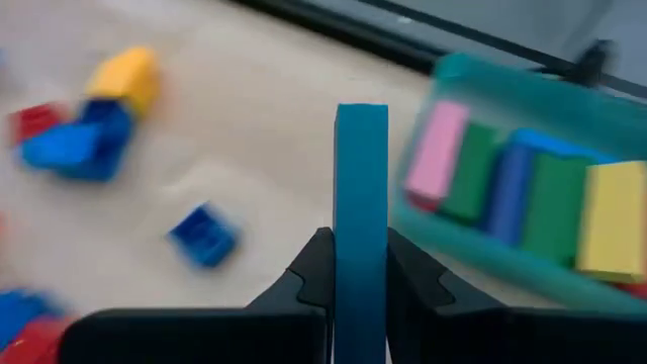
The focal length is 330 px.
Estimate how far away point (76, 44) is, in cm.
31.8
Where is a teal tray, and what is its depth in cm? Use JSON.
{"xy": [516, 99], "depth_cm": 23.3}
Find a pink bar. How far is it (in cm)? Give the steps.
Position in the image: (428, 182)
Endpoints: (418, 146), (455, 158)
Size in the image = √((455 - 418)² + (158 - 146)²) = 39 px
Physical size ≈ 2.5 cm
Distance from the camera = focal length × physical size / size in the image = 330 × 2.5 / 39 = 21.2 cm
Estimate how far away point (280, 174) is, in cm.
25.9
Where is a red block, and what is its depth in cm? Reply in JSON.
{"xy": [34, 119], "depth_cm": 25.7}
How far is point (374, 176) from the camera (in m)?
0.088
